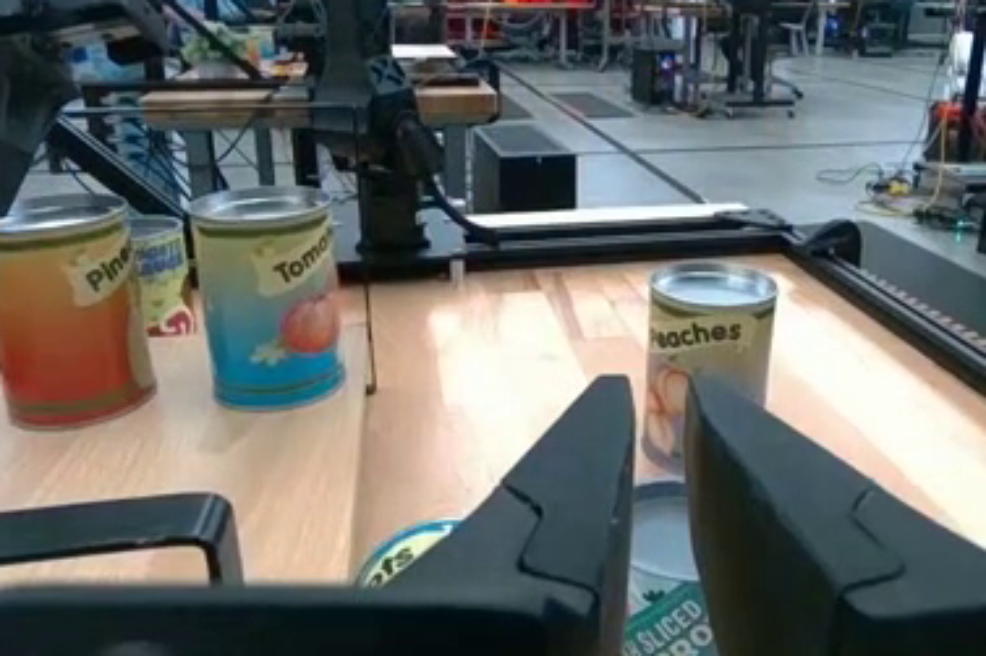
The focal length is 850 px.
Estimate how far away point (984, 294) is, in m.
2.970
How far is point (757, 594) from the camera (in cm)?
7.6
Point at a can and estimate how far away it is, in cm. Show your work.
Location: (51, 254)
Edges: (41, 199), (80, 423)
Size in pixels = √((80 − 41)² + (423 − 199)²) = 227 px
Real size ≈ 11.0 cm
Depth = focal length × real size / size in pixels = 850 × 11.0 / 227 = 41.2 cm
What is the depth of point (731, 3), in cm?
477.6
